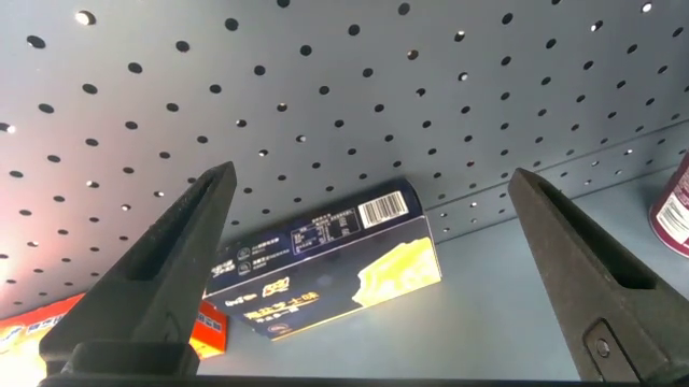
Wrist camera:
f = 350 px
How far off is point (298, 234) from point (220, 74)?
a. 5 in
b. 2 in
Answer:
a
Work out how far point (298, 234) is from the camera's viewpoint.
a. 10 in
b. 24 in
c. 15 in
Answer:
a
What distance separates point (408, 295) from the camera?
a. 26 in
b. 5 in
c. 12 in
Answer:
c
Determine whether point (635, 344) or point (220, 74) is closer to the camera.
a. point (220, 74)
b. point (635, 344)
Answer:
b
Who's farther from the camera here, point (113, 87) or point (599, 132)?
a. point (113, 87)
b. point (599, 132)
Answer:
b
